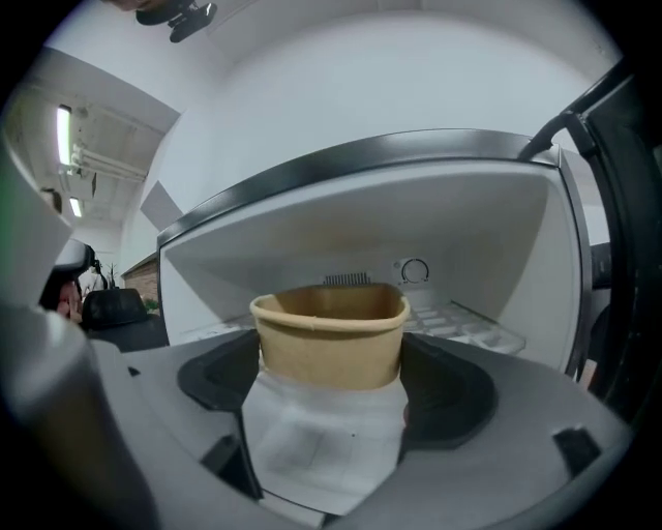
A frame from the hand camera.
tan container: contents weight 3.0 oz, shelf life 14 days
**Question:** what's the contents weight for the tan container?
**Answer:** the contents weight of the tan container is 3.0 oz.

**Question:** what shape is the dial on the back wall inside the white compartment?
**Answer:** round, like a circle

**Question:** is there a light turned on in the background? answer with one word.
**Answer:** yes

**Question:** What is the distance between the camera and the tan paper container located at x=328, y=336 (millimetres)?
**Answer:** 65 mm

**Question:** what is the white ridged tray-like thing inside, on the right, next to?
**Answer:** it's next to the tan paper container.

